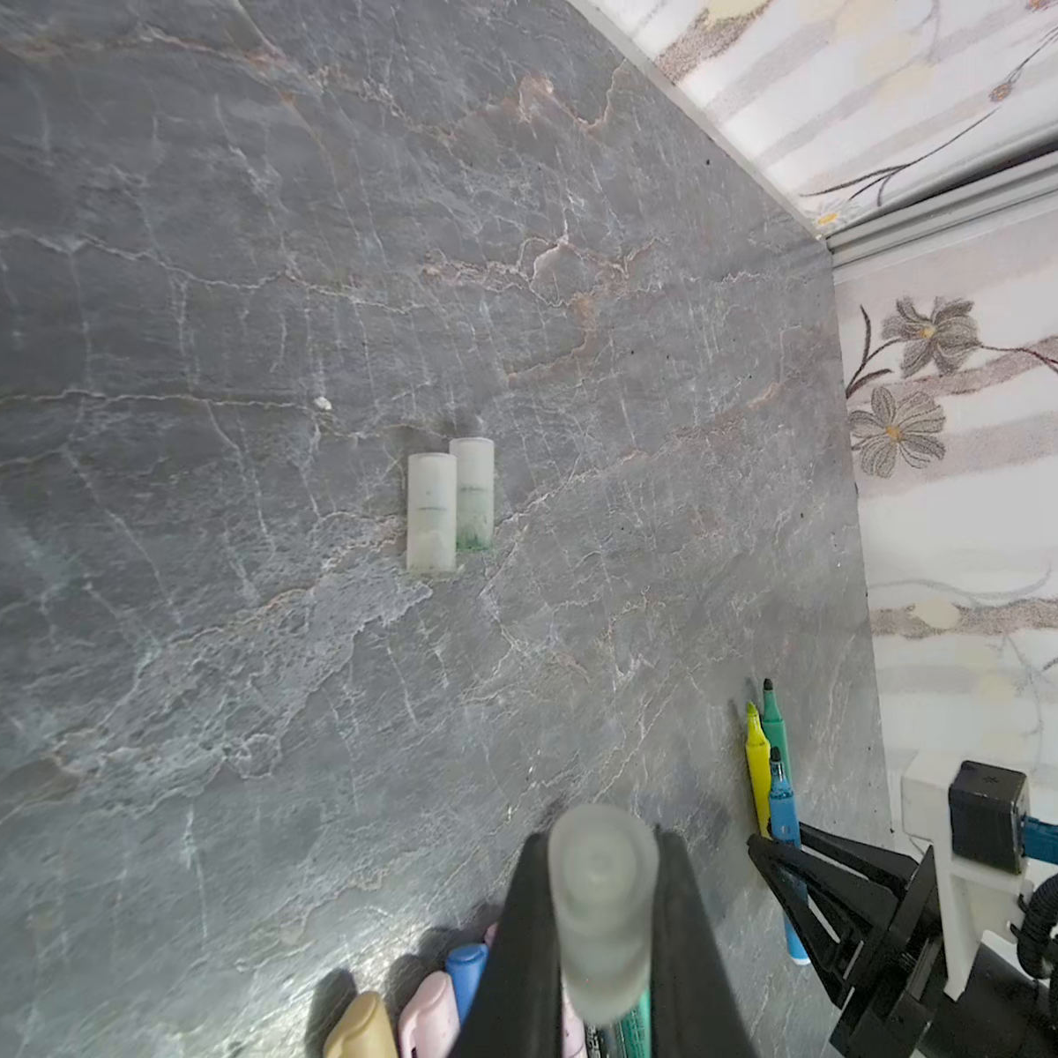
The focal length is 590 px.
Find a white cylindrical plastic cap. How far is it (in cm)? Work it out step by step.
Position in the image: (432, 468)
Edge pixels: (431, 574), (432, 453)
Span in pixels = sqrt((432 - 431)**2 + (574 - 453)**2) = 121 px
Real span ~ 3.6 cm
Depth = focal length * real span / span in pixels = 590 * 3.6 / 121 = 17.6 cm
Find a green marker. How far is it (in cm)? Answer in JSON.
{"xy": [773, 714], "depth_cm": 39.1}
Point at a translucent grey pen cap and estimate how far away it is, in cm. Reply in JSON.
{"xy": [602, 850], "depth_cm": 9.2}
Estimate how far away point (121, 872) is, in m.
0.128
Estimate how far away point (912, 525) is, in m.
0.699
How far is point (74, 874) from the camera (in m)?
0.122
